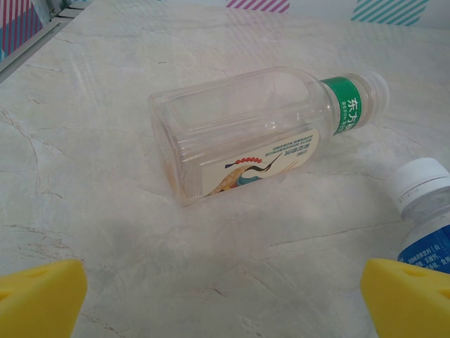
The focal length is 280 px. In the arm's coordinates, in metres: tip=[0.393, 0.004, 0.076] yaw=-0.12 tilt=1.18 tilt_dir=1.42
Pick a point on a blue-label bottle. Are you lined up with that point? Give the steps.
Blue-label bottle: at (425, 204)
Spot straight below the gripper: (215, 319)
Gap right in the picture ≈ 0.102 m
Gap up in the picture ≈ 0.040 m
Picture right, in the arm's axes = (cos(yaw), sin(yaw)) = (cos(-0.12), sin(-0.12)) = (0.993, -0.120)
Picture up, in the arm's axes = (-sin(yaw), cos(yaw)) = (0.120, 0.993)
Move = gap right × picture right + gap up × picture up = 0.102 × (0.993, -0.120) + 0.040 × (0.120, 0.993) = (0.106, 0.027) m
Goal = tip + move = (0.393, 0.004) + (0.106, 0.027) = (0.499, 0.031) m
Distance to move = √(0.106² + 0.027²) = 0.109 m
Lined up (within 0.02 m)? 0.109 ≥ 0.02, so no
